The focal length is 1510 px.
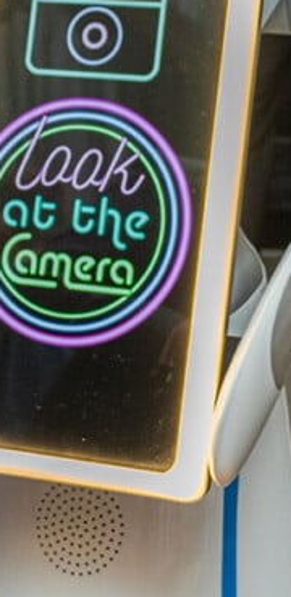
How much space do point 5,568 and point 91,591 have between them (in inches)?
3.8

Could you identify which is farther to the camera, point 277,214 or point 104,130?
point 277,214

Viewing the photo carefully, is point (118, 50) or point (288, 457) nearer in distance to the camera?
point (118, 50)

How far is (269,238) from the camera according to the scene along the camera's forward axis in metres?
4.36

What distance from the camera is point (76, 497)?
1.45 meters

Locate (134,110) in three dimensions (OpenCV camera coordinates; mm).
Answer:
(-9, -162, 1299)

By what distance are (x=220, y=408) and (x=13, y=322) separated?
20 centimetres

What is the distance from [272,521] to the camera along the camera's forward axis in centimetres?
151

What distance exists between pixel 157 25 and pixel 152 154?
112 millimetres

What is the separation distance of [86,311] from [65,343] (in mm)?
33

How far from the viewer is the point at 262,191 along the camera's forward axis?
3.28 meters

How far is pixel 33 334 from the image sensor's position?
1314 millimetres

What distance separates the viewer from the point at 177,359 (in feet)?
4.23

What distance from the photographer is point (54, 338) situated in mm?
1310

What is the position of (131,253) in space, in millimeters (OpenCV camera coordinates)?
(-12, -39, 1300)

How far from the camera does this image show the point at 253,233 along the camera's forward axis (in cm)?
346

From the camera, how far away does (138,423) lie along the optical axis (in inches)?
51.0

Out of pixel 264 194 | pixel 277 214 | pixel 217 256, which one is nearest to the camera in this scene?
pixel 217 256

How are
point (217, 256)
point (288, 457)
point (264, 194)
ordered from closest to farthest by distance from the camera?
point (217, 256) → point (288, 457) → point (264, 194)

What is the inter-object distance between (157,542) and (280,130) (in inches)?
120

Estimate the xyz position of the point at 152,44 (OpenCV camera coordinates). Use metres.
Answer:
(0.01, -0.22, 1.30)

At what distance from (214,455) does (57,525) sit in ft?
0.78

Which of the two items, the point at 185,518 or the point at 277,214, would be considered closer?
the point at 185,518
